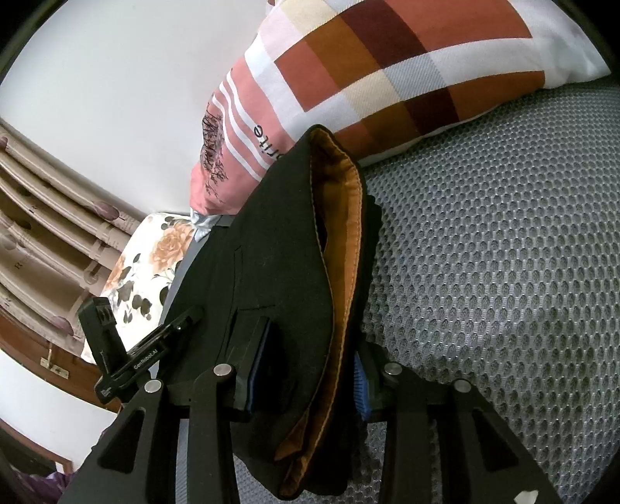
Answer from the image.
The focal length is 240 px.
Prompt: The spot at pixel [148, 235] or the checked pillow near [407, 78]: which one is nearer the camera?
Response: The checked pillow near [407, 78]

Prompt: For this image, determine the depth of the spot at pixel [141, 379].
Response: Approx. 22.7 cm

Prompt: i need the depth for the spot at pixel [261, 167]
Response: Approx. 25.2 cm

Prompt: Which is closer to where the photo was taken from, the spot at pixel [467, 388] or the spot at pixel [273, 458]?
Response: The spot at pixel [467, 388]

Prompt: depth of the spot at pixel [331, 99]
Response: Approx. 16.6 cm

Prompt: How long would a straight line from the spot at pixel [322, 117] to the spot at pixel [148, 235] be?
Response: Approx. 80.0 cm

Prompt: Find the distance between the spot at pixel [322, 117] and the camera.
Response: Approx. 18.0 cm

